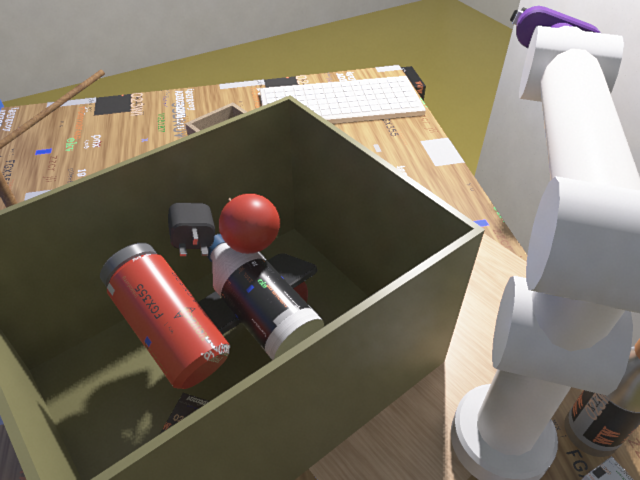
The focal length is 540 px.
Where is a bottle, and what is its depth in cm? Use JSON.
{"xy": [261, 299], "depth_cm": 53.5}
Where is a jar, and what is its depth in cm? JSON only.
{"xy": [164, 315], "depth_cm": 50.8}
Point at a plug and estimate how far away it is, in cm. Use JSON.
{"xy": [191, 227], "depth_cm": 56.7}
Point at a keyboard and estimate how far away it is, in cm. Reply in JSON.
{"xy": [354, 99], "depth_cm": 104.2}
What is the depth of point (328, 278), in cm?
74.1
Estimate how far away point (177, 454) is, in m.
0.374
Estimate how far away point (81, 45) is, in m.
2.639
